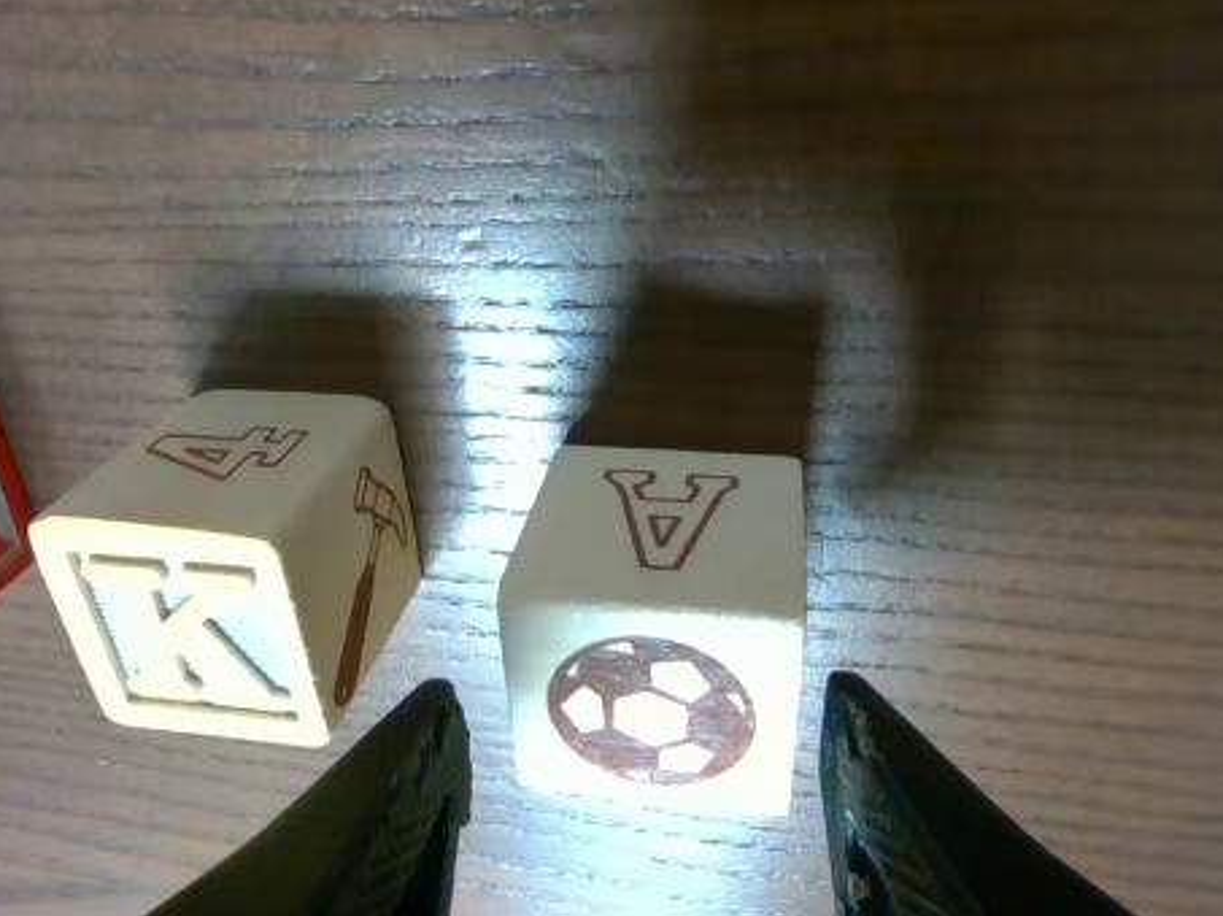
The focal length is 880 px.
Quick one: is the lettered block seen at (222, 552) under 9 cm wide?
A: No
B: Yes
Answer:
B: Yes
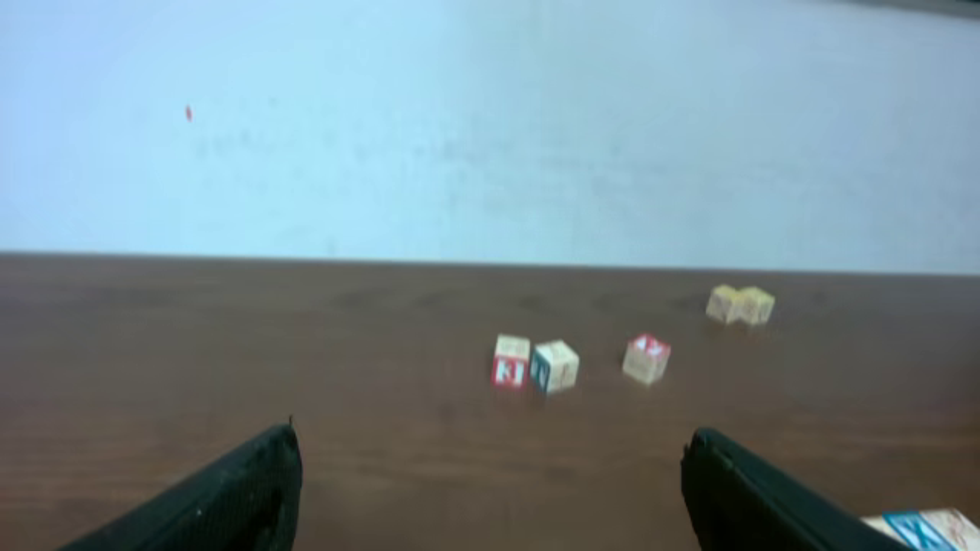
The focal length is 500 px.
Quick one: is the block seen at (556, 358) under 5.5 cm wide?
A: Yes
B: No
Answer:
A: Yes
